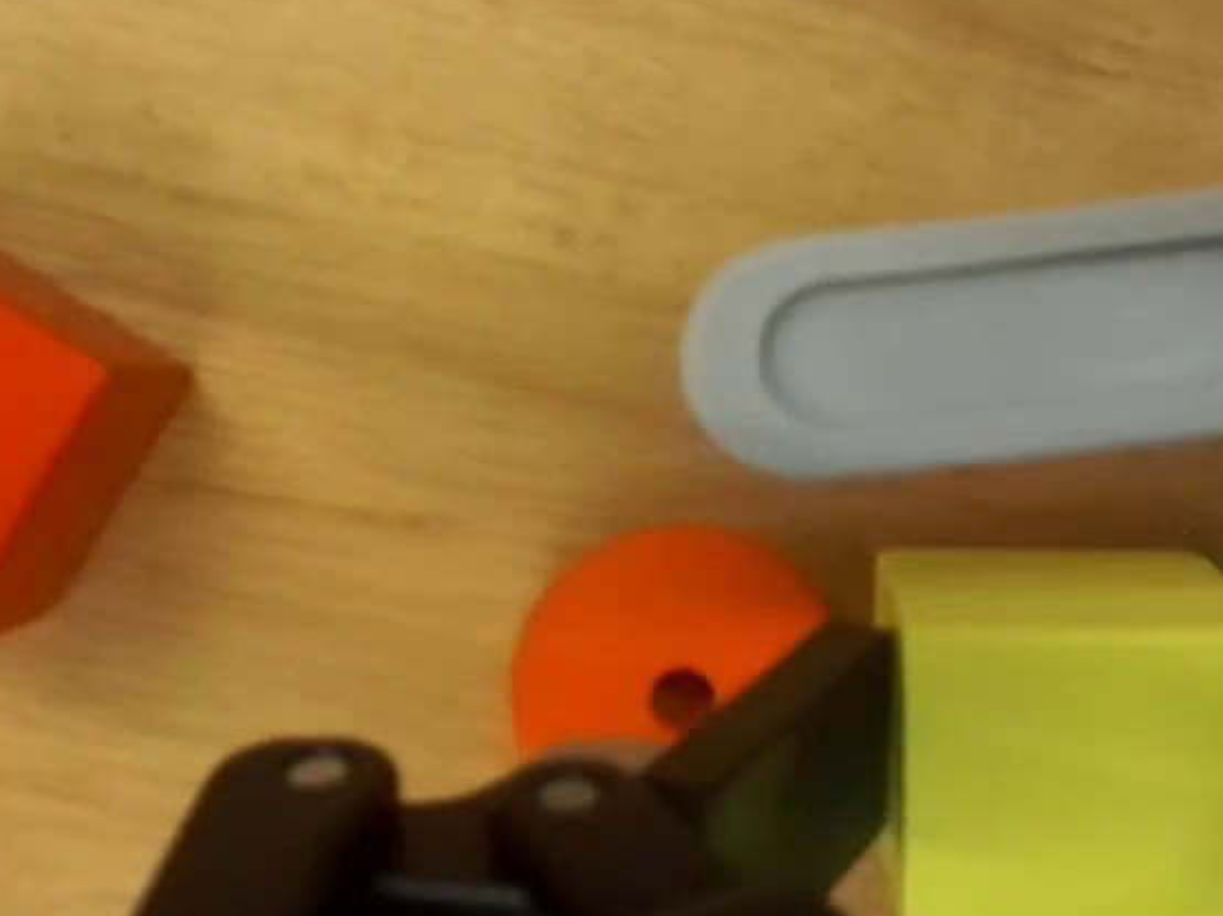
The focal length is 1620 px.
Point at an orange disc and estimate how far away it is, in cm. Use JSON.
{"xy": [681, 610], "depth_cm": 17.0}
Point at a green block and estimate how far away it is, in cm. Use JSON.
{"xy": [1091, 661], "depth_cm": 14.7}
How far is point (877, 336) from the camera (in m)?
0.126
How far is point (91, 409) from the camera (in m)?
0.149
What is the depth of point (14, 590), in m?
0.159
